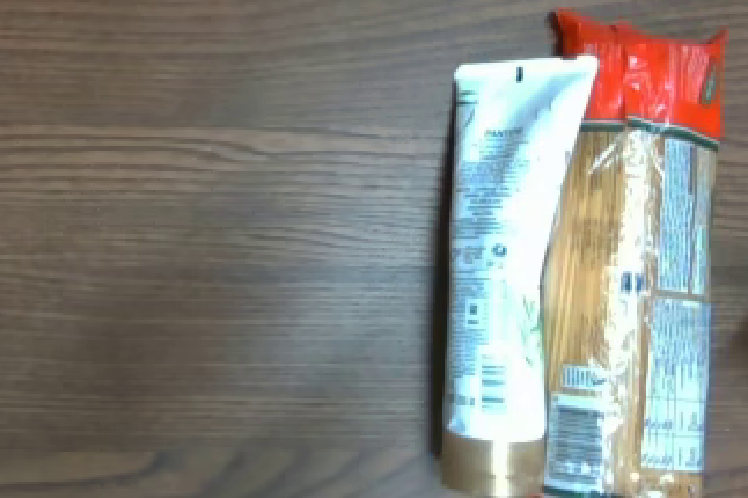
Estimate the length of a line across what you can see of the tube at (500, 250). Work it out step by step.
True span ~ 20.8 cm
Opposite edges: (469, 491), (526, 62)
Span in pixels = sqrt((526 - 469)**2 + (491 - 62)**2) = 433 px
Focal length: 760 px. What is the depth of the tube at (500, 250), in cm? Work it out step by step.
Distance from the camera = focal length * true span / span in pixels = 760 * 20.8 / 433 = 36.5 cm
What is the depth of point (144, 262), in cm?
38.0
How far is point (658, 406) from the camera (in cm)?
35.7
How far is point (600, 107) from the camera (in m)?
0.37
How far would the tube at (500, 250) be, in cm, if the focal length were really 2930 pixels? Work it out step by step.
Distance from the camera = focal length * true span / span in pixels = 2930 * 20.8 / 433 = 140.7 cm
